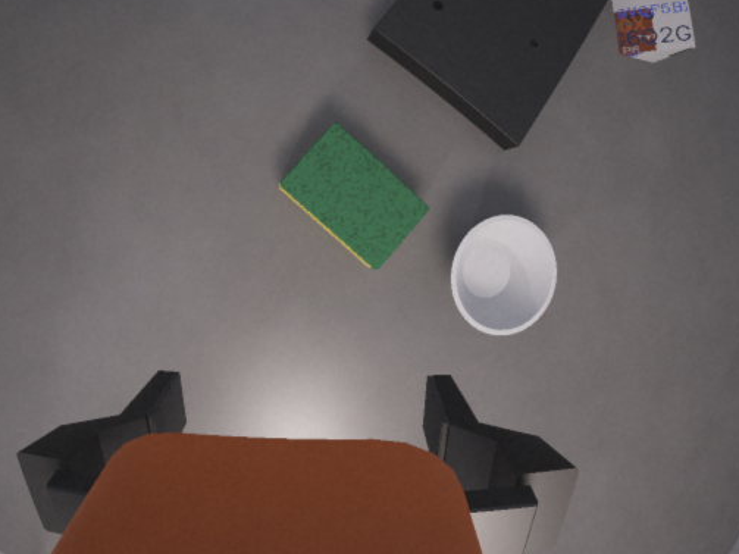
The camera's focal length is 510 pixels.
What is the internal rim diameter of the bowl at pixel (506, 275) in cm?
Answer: 7.7
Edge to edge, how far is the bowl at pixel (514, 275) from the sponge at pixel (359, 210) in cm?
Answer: 3.1
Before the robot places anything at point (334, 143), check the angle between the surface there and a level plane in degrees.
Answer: 0
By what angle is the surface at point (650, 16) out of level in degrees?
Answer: 53
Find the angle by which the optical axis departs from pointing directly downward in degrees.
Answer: 14
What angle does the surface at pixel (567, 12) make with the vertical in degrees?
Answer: 90
